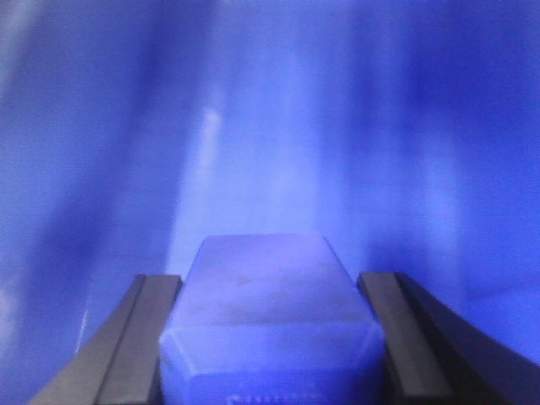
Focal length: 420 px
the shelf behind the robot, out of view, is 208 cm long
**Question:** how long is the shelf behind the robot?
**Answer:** 208 cm

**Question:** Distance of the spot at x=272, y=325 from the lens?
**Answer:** 7.9 centimeters

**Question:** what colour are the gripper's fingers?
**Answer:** dark grey

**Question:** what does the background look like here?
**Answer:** a shiny, blurry blue surface

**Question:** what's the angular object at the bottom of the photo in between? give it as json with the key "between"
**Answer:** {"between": "the two dark gripper fingers"}

